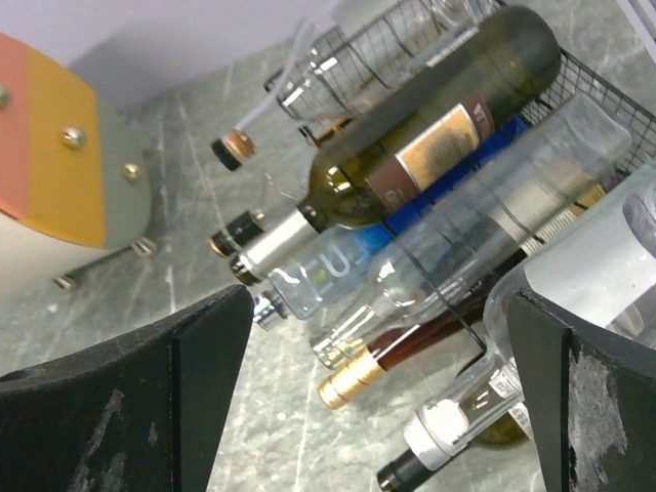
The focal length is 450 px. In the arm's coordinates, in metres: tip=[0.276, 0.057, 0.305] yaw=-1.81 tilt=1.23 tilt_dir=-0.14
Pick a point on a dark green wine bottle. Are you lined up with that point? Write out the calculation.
Dark green wine bottle: pixel (401, 146)
Spot straight below the gripper: (473, 367)
Offset right in the picture ≈ -0.023 m
Offset up in the picture ≈ 0.137 m
Picture right, in the arm's axes = (cos(yaw), sin(yaw)) = (cos(-1.81), sin(-1.81)) = (-0.237, -0.972)
Picture up, in the arm's axes = (-sin(yaw), cos(yaw)) = (0.972, -0.237)
Move = offset right × picture right + offset up × picture up = -0.023 × (-0.237, -0.972) + 0.137 × (0.972, -0.237) = (0.139, -0.010) m
Goal = tip + move = (0.276, 0.057) + (0.139, -0.010) = (0.415, 0.047) m
Length of the move = √(0.139² + (-0.010)²) = 0.139 m
Lined up (within 0.02 m)? 0.139 ≥ 0.02, so no
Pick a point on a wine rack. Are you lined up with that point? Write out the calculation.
Wine rack: pixel (361, 48)
Spot straight below the gripper: (473, 367)
Offset right in the picture ≈ -0.061 m
Offset up in the picture ≈ 0.247 m
Picture right, in the arm's axes = (cos(yaw), sin(yaw)) = (cos(-1.81), sin(-1.81)) = (-0.237, -0.972)
Picture up, in the arm's axes = (-sin(yaw), cos(yaw)) = (0.972, -0.237)
Move = offset right × picture right + offset up × picture up = -0.061 × (-0.237, -0.972) + 0.247 × (0.972, -0.237) = (0.255, 0.001) m
Goal = tip + move = (0.276, 0.057) + (0.255, 0.001) = (0.531, 0.058) m
Length of the move = √(0.255² + 0.001²) = 0.255 m
Lined up (within 0.02 m)? 0.255 ≥ 0.02, so no
